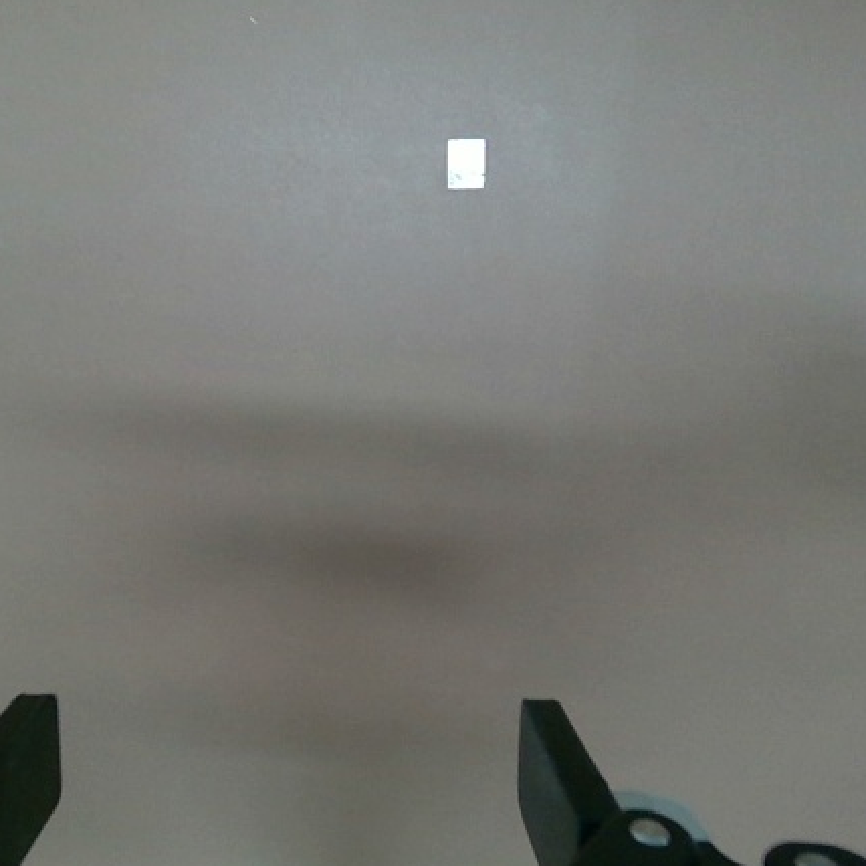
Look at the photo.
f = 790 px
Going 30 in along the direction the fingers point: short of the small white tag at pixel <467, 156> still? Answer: no
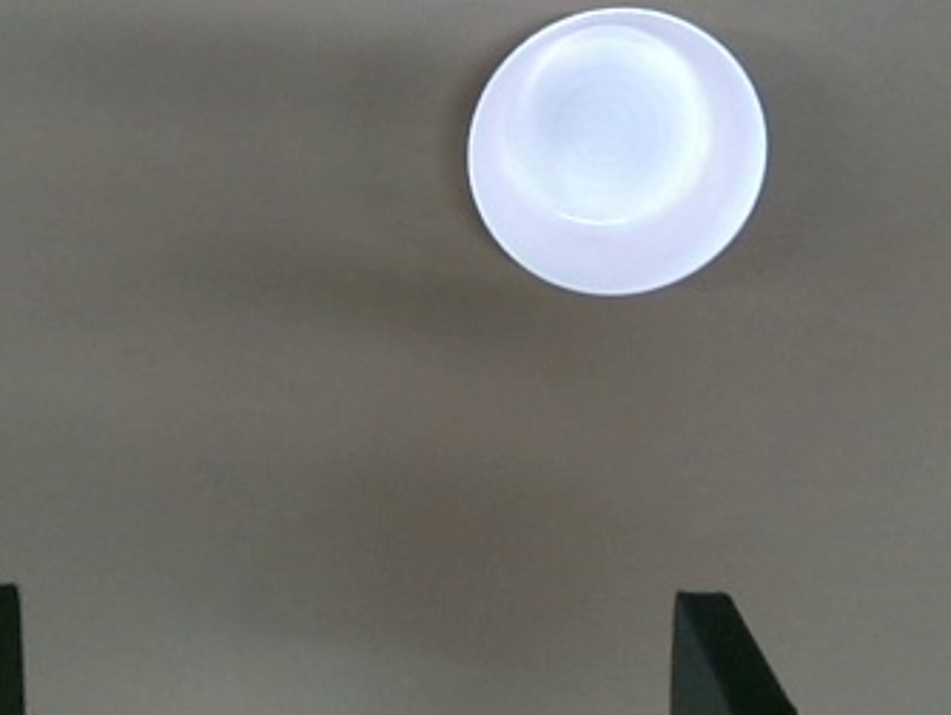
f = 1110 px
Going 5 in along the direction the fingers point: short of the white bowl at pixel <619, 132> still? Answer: yes
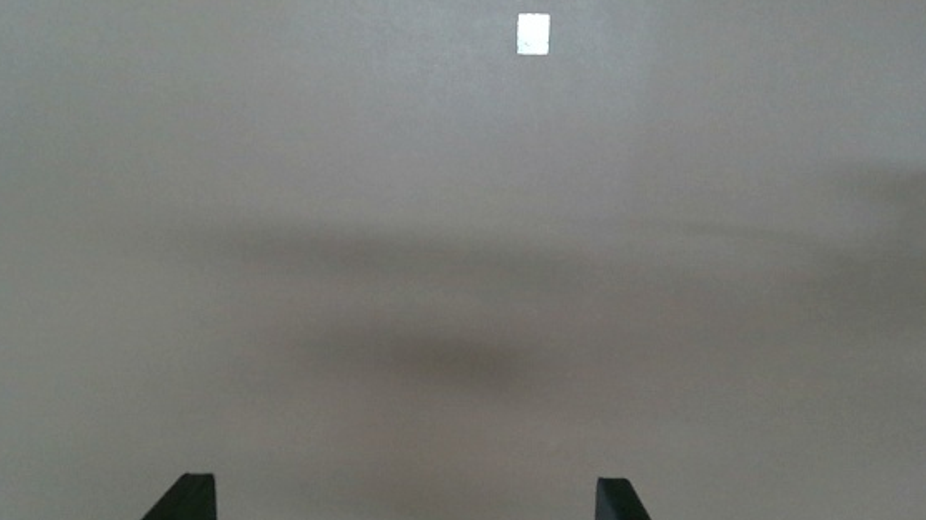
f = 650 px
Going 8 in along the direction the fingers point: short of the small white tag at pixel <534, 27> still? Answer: yes
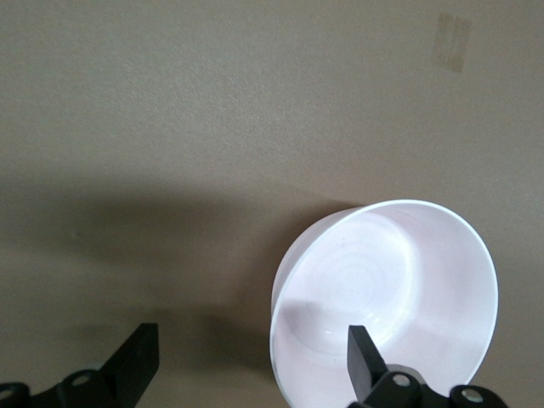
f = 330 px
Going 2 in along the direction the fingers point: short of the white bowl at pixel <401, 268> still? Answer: no
